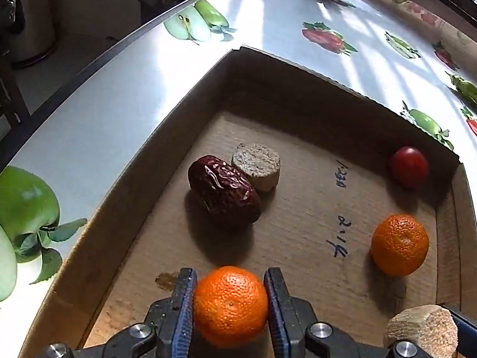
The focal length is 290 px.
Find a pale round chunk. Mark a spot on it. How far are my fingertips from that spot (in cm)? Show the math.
Where the fingertips would meet: at (230, 275), depth ≈ 13.1 cm
Pale round chunk: at (259, 162), depth ≈ 15.4 cm
Ahead = object depth - fingertip depth = 15.4 - 13.1 = 2.3 cm
Right of the fingertips ≈ 1.6 cm
Down from the fingertips ≈ -5.6 cm
Straight-line distance = √(ahead² + right² + down²) = √(2.3² + 1.6² + (-5.6)²) = 6.3 cm
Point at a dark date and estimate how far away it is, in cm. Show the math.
Pixel: (231, 201)
Opposite edges: (201, 157), (247, 225)
Span in pixels = √((247 - 201)² + (225 - 157)²) = 82 px
Physical span ≈ 4.2 cm
Depth = focal length × physical span / span in pixels = 290 × 4.2 / 82 = 14.9 cm
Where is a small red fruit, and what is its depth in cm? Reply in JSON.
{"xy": [408, 166], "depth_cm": 17.4}
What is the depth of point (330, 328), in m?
0.077
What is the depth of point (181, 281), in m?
0.108
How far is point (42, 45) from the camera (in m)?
1.247
